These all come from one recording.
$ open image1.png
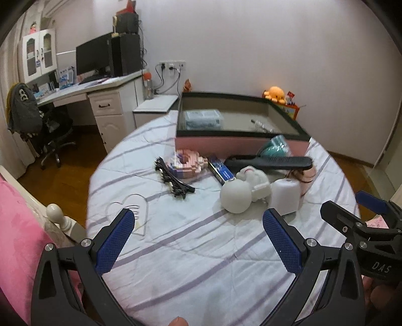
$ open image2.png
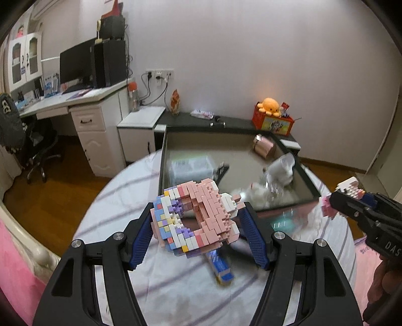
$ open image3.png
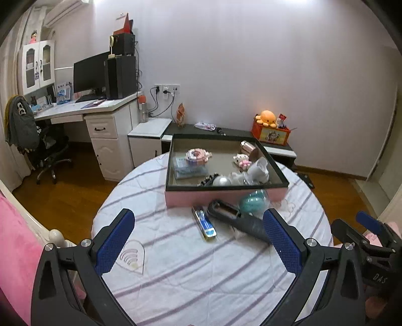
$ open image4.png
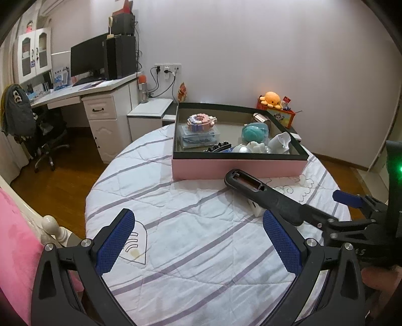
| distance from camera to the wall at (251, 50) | 100.5 cm |
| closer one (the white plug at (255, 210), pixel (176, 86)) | The white plug at (255, 210) |
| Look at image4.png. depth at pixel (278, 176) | 29.4 cm |
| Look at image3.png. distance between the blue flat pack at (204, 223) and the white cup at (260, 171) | 19.5 cm |
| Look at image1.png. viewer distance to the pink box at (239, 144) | 26.9 cm |
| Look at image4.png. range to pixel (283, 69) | 106.6 cm |
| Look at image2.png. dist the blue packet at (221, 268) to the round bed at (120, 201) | 19.9 cm |
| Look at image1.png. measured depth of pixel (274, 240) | 8.5 cm |
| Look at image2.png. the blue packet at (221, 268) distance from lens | 16.9 cm |
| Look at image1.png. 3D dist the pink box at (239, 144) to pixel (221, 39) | 127.6 cm |
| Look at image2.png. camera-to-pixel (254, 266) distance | 18.0 cm |
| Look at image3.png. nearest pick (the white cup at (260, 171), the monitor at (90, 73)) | The white cup |
